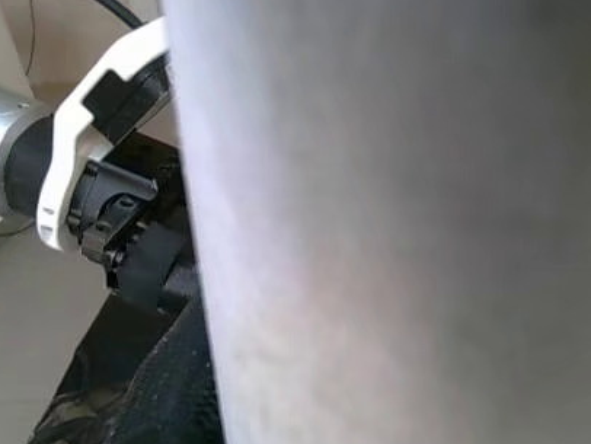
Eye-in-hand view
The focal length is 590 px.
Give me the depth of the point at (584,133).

~4.1cm

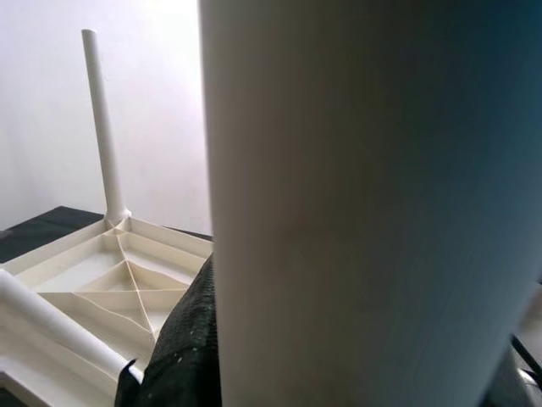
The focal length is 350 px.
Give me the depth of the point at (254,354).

~6.7cm

